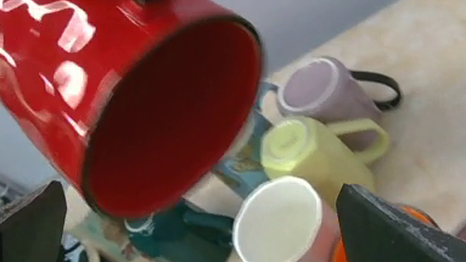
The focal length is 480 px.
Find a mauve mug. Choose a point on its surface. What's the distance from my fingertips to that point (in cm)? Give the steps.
Where the fingertips would meet: pixel (202, 194), depth ~ 14.9 cm
Mauve mug: pixel (324, 92), depth ~ 48.3 cm
Forward = object depth - fingertip depth = 48.3 - 14.9 = 33.4 cm
Right of the fingertips ~ 11.5 cm
Down from the fingertips ~ -5.8 cm
Distance = sqrt(forward**2 + right**2 + down**2) = sqrt(33.4**2 + 11.5**2 + (-5.8)**2) = 35.8 cm
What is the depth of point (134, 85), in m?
0.202
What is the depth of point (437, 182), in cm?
45.0
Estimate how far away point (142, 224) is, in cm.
49.9
